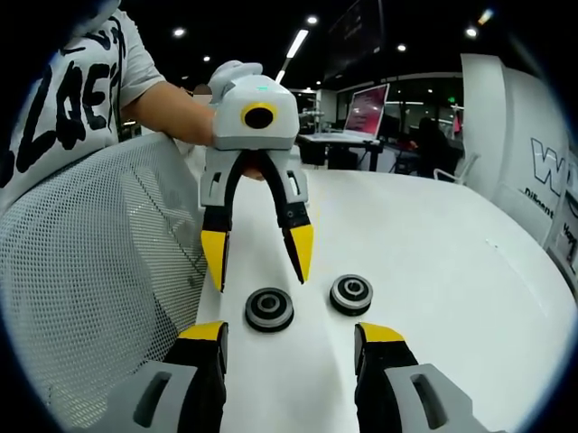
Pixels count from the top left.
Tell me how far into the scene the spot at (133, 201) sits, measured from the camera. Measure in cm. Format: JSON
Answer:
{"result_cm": 16}
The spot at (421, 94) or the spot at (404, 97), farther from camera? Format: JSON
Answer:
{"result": "spot at (404, 97)"}
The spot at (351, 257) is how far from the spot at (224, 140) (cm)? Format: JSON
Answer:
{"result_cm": 20}
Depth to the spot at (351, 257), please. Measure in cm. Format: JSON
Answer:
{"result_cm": 24}
